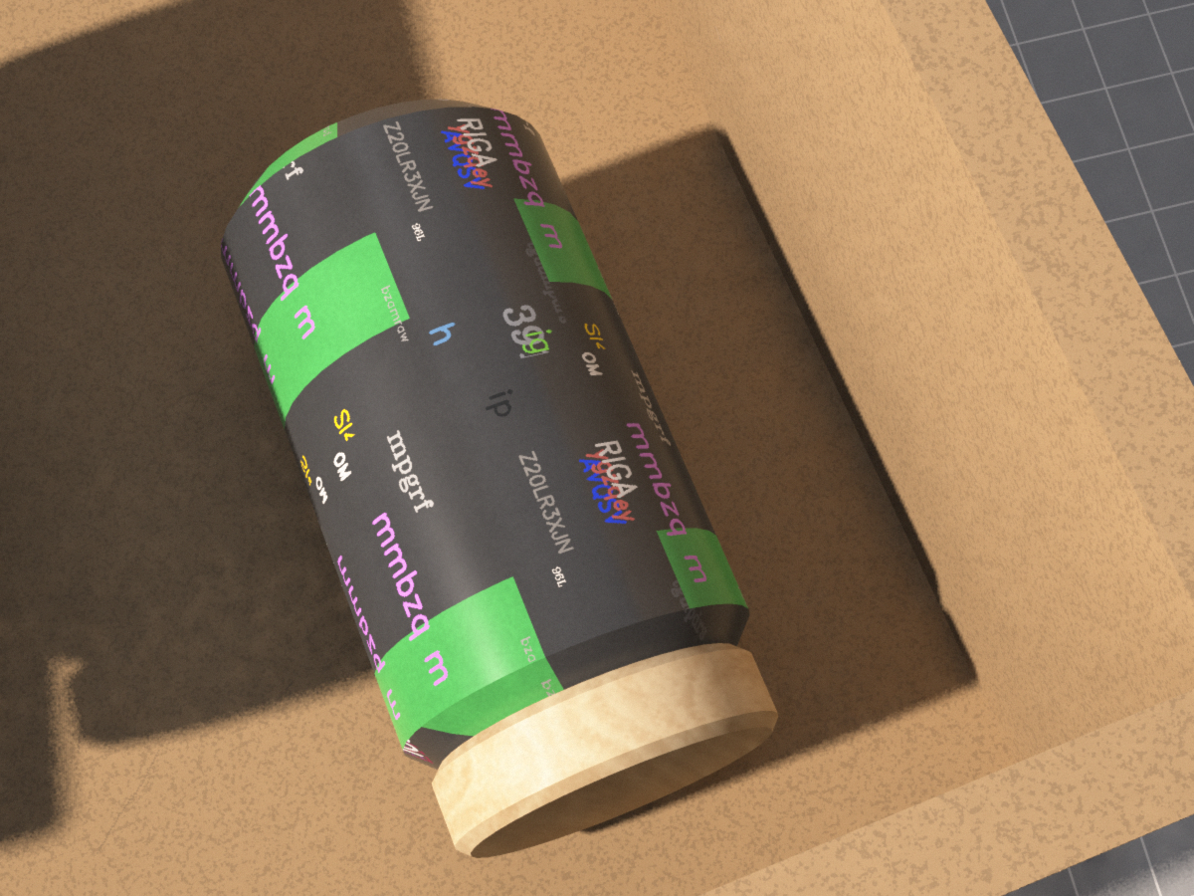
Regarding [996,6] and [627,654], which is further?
[996,6]

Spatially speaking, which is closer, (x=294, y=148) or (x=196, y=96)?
(x=294, y=148)

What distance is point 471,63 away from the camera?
0.391 metres

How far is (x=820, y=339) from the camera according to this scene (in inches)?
14.39

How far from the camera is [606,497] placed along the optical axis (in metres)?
0.297

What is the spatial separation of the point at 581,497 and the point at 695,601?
25 mm

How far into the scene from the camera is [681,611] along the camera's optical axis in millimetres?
294

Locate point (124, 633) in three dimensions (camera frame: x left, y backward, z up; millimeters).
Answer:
(90, -353, -35)

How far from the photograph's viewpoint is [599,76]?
0.390 metres

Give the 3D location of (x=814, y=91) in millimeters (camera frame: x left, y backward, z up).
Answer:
(-36, -307, 59)

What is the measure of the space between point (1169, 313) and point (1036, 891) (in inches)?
4.71

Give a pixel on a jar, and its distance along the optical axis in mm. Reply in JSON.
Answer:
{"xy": [492, 474], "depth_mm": 296}

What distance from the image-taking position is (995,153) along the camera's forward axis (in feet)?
0.831

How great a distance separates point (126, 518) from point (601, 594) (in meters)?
0.117

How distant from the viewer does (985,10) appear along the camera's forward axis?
0.854ft

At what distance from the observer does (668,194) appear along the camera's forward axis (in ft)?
1.250

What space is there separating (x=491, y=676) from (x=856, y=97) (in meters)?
0.107

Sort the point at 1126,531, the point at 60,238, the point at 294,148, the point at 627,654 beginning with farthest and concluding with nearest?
1. the point at 60,238
2. the point at 294,148
3. the point at 627,654
4. the point at 1126,531
